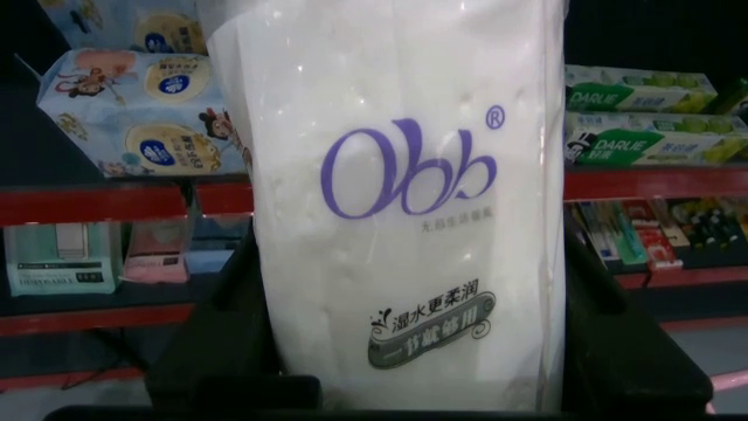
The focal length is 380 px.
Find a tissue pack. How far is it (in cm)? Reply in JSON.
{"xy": [133, 103], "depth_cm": 30.5}
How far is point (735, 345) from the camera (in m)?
1.229
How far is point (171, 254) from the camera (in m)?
0.739
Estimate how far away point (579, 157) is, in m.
0.424
